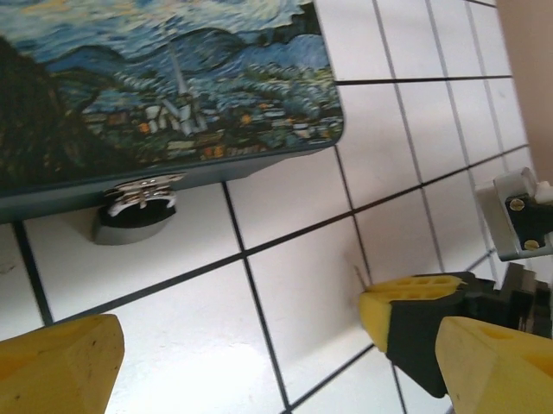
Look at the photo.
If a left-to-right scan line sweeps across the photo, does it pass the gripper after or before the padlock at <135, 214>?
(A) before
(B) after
(B)
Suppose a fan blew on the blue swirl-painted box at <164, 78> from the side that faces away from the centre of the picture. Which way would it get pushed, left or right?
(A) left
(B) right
(B)
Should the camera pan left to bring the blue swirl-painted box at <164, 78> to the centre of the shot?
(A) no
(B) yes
(B)
